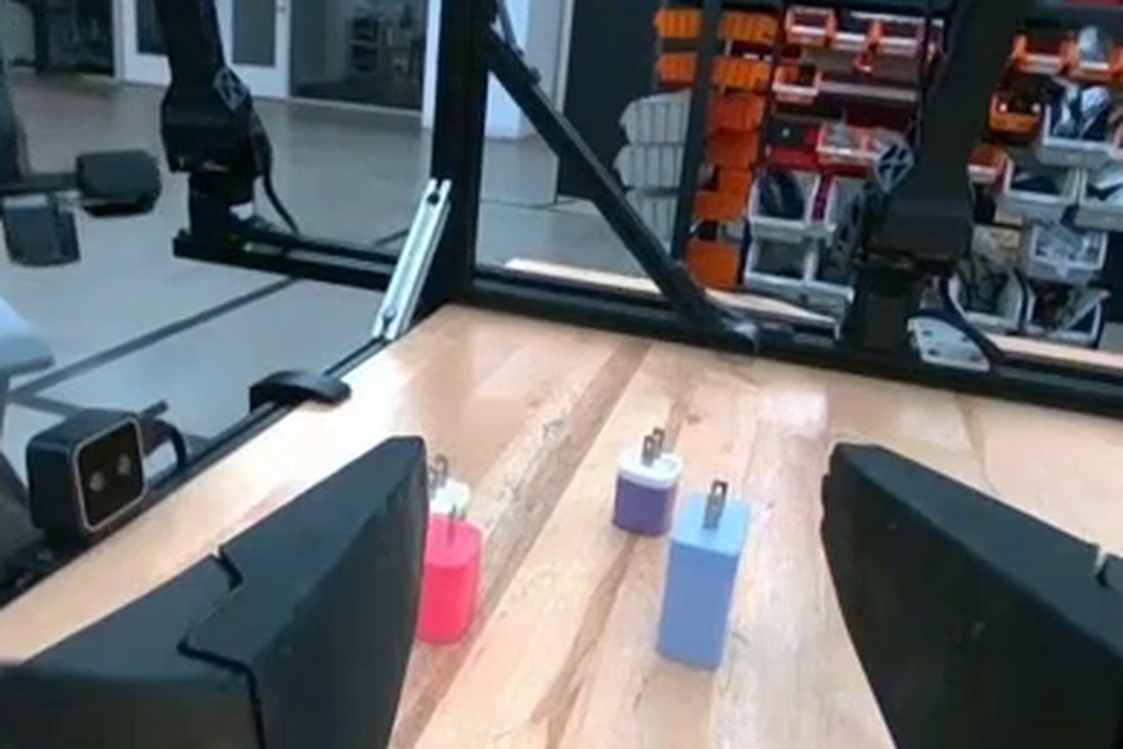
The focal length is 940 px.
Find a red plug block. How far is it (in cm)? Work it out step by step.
Location: (451, 555)
Endpoints: (444, 641), (457, 517)
Size in the image = sqrt((457 - 444)^2 + (641 - 517)^2) = 125 px
Real size ≈ 5.0 cm
Distance = focal length * real size / size in the image = 940 * 5.0 / 125 = 37.6 cm
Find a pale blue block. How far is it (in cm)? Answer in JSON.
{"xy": [703, 550], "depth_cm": 37.4}
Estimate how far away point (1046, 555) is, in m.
0.07
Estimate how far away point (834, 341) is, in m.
0.75
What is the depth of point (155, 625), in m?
0.06
